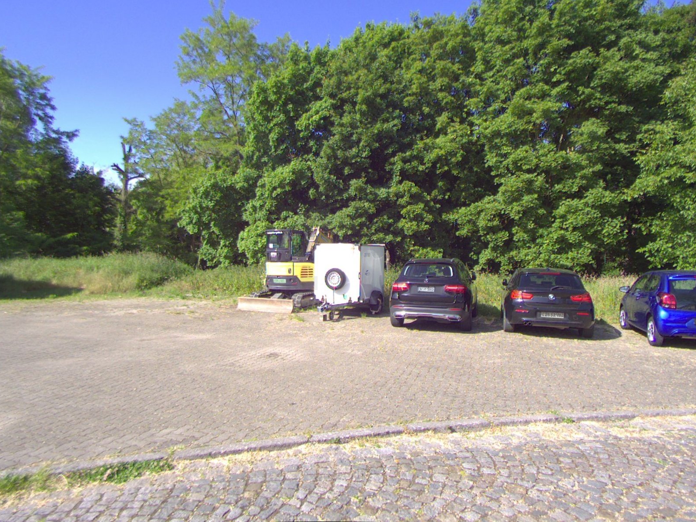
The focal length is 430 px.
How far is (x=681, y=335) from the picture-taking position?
31.4 feet

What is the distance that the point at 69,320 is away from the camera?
10.2 meters

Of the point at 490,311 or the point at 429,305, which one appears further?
the point at 490,311

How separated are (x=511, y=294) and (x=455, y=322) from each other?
174 centimetres

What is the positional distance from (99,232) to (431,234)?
2471 centimetres

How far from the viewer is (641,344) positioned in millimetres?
8461

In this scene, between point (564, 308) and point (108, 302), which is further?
point (108, 302)

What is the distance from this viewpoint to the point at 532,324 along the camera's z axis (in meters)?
10.7

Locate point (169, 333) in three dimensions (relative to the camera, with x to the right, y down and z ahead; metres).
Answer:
(-3.92, 1.53, 9.22)

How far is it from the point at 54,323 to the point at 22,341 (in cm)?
236

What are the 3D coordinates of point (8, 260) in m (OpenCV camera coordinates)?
(-17.64, -0.03, 21.46)

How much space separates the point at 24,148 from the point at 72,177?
354 centimetres

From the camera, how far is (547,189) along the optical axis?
24.7 metres

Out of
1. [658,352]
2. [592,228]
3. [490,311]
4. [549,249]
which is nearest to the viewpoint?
[658,352]

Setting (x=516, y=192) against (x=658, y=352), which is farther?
(x=516, y=192)

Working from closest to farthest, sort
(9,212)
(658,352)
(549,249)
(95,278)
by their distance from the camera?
(658,352)
(95,278)
(549,249)
(9,212)

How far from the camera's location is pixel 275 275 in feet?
45.4

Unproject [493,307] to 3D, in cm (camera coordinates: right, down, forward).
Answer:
(442, 136, 1327)

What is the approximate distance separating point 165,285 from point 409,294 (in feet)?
41.8

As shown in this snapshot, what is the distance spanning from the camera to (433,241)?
79.4 ft

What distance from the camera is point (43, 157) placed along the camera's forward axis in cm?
2782

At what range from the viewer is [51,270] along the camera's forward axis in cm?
1933

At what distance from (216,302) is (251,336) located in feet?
20.3
